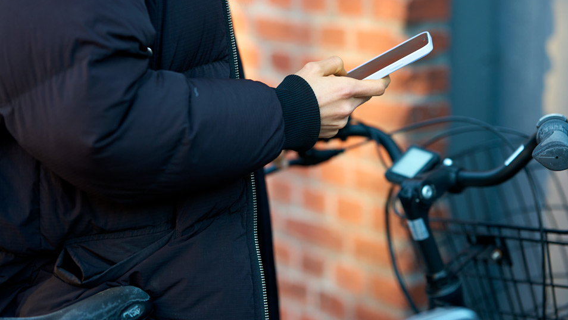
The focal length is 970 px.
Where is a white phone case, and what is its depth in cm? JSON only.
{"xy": [400, 61], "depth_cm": 115.7}
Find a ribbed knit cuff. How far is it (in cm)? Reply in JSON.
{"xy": [299, 114], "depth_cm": 113.3}
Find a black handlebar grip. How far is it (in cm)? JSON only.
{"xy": [554, 142], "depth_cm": 105.4}
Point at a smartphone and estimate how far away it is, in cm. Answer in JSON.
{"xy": [394, 58], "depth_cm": 116.8}
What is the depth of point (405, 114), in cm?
173.9
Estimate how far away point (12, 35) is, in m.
0.986
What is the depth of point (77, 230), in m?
1.127
